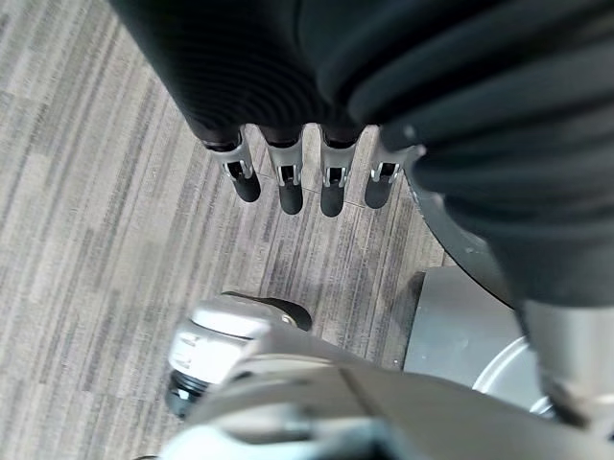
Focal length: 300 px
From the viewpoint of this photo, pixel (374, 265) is 0.579 m away.
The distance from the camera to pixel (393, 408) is 0.100 m.
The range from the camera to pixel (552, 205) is 0.054 m.
